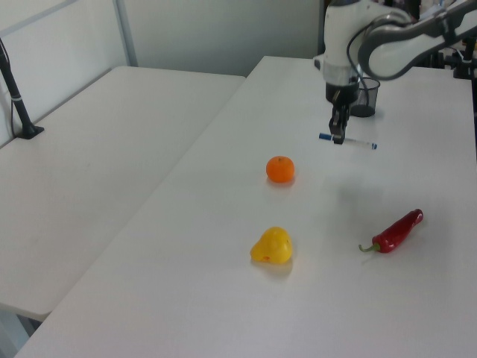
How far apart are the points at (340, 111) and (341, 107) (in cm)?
1.1
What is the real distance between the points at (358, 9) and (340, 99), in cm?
20.3
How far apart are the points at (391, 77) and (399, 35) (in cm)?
8.0
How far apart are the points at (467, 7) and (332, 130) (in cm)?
38.3
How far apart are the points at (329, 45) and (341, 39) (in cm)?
3.2
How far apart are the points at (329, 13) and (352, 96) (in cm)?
19.7
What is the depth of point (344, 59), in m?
0.95
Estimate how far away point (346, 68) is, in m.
0.97
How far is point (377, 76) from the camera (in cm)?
87.3
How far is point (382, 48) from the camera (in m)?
0.83
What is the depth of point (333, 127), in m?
1.05
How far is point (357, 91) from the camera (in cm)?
102.8
